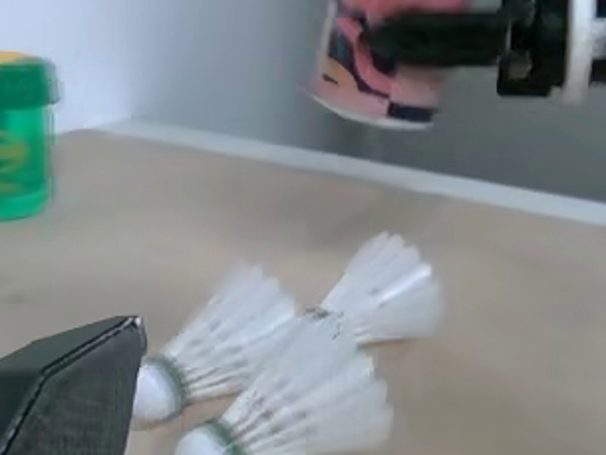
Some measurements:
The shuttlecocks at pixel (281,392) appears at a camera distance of 0.299 meters.
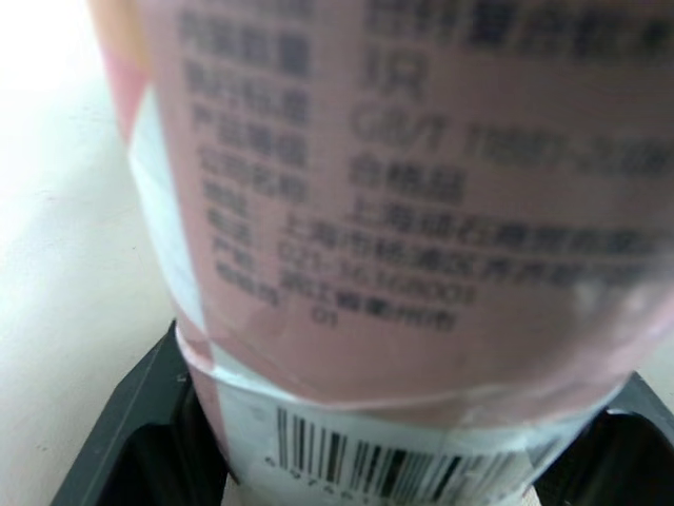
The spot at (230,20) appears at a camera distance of 0.038 meters.
